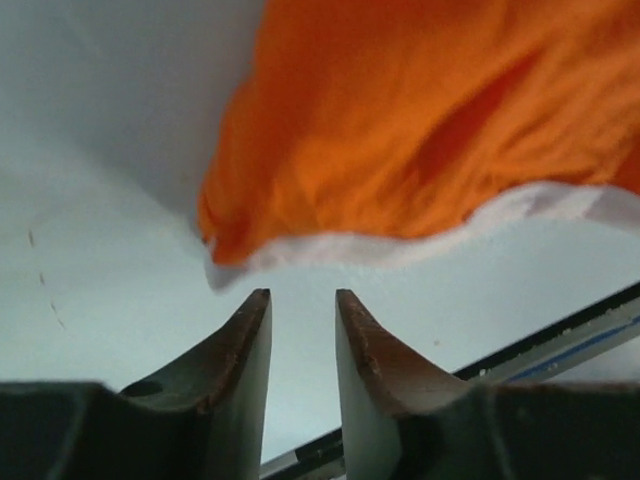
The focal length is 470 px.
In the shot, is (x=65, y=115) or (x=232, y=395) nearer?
(x=232, y=395)

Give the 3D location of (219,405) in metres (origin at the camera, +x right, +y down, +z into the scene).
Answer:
(-0.013, 0.021, 0.060)

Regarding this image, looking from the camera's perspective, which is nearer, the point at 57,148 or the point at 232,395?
the point at 232,395

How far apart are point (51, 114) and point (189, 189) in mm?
42

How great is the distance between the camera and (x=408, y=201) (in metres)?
0.13

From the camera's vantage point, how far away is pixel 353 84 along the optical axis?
9.9 centimetres

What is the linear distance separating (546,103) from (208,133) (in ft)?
0.32

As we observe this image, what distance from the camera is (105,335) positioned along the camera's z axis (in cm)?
17.6

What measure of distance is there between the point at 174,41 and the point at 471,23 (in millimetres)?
64

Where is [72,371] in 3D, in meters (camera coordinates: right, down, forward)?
(-0.101, 0.054, 0.187)

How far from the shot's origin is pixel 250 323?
108 mm

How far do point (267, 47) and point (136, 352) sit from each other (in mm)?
142

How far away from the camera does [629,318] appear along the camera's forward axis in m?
0.42

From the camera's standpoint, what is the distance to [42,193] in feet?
0.39

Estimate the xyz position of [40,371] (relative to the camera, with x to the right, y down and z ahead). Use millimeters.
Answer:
(-110, 52, 179)

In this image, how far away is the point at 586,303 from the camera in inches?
13.98

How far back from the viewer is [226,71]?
112mm

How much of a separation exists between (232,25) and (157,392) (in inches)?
3.12

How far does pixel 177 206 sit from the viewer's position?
13.9 cm

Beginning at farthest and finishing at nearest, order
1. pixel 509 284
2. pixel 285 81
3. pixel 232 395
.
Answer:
pixel 509 284
pixel 285 81
pixel 232 395

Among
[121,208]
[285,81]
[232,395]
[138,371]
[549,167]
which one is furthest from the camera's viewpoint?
[138,371]

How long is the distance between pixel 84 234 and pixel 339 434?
1.060ft

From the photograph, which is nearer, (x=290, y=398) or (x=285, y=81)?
(x=285, y=81)
